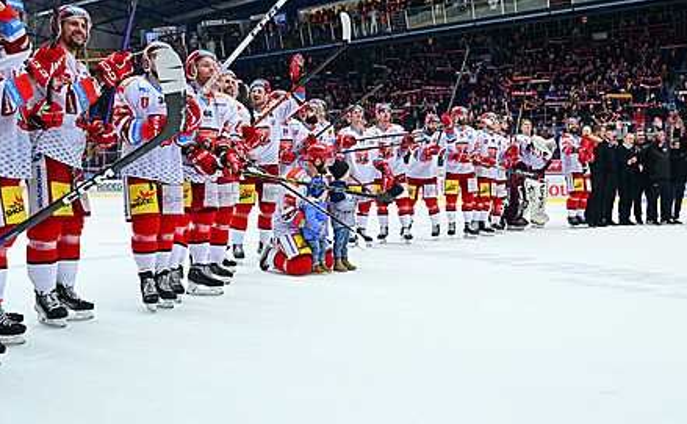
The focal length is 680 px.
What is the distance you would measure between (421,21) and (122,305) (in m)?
19.7

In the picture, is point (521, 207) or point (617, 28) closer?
point (521, 207)

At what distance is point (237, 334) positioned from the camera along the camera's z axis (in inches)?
122

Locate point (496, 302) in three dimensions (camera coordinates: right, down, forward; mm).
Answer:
(848, 500, 3800)

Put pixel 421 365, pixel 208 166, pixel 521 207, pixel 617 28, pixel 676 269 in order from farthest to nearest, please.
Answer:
pixel 617 28 > pixel 521 207 > pixel 676 269 > pixel 208 166 > pixel 421 365

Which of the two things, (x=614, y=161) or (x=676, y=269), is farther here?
(x=614, y=161)

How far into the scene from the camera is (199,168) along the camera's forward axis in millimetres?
4211

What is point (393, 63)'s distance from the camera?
25.1 metres

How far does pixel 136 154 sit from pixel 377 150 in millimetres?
5930

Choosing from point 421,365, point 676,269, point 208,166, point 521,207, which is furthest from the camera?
point 521,207

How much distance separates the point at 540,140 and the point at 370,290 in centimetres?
658

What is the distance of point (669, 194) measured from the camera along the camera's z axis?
10.2 meters

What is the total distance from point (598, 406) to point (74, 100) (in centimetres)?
262

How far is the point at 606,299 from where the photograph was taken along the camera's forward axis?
12.7 feet

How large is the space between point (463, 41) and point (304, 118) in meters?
18.3

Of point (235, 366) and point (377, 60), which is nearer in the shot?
point (235, 366)

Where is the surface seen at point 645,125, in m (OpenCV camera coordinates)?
(5.50, -1.57, 12.41)

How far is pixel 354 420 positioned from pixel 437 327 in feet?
4.21

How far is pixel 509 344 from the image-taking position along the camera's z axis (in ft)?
9.20

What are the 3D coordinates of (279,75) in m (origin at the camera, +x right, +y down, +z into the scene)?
(-2.67, -5.65, 27.82)

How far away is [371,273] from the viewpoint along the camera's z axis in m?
5.22

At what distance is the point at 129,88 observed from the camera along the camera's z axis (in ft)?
11.7

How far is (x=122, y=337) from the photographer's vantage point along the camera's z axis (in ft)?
9.97
